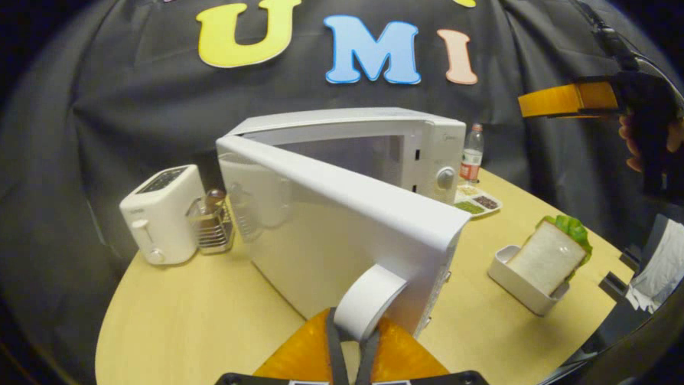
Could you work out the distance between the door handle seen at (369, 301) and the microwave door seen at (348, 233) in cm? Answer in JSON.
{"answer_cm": 4.7}
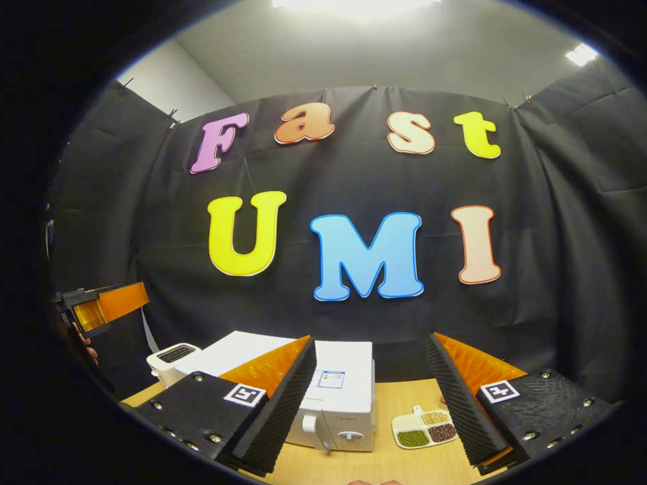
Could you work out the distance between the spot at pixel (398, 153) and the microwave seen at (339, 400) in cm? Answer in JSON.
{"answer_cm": 77.6}
